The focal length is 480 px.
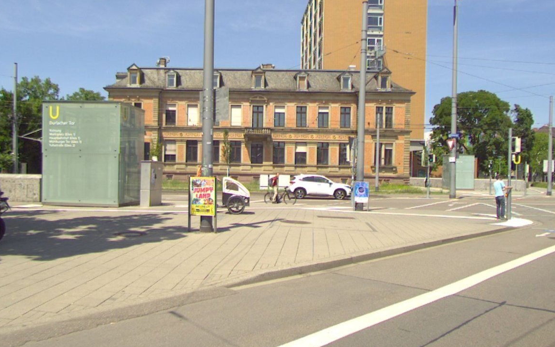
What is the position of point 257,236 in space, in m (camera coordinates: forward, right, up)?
(10.30, -0.44, -1.30)

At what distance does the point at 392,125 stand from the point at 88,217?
47374mm

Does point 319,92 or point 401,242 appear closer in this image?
point 401,242

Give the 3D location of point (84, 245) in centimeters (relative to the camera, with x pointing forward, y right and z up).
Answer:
(859, -359, -129)

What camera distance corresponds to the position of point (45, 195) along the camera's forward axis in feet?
61.5

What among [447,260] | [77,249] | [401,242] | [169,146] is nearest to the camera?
[77,249]

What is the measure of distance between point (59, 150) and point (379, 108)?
143 ft

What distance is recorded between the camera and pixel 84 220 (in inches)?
511

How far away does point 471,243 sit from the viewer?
38.1 ft

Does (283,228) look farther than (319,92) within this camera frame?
No

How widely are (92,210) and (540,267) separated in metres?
13.1

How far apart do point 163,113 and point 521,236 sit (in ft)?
156

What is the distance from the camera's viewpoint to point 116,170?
1849 centimetres

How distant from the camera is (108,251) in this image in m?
8.02

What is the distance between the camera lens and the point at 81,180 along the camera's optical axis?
731 inches

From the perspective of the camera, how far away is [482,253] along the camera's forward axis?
997 centimetres

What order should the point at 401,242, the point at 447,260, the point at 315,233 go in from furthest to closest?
the point at 315,233 → the point at 401,242 → the point at 447,260

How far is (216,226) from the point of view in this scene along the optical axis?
38.3ft

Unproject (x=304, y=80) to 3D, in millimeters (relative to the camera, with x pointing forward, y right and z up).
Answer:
(56885, 3087, 10553)

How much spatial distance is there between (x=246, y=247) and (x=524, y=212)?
18123mm

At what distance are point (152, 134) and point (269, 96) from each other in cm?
1446

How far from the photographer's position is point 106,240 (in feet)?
30.1

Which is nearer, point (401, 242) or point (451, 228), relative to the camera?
point (401, 242)
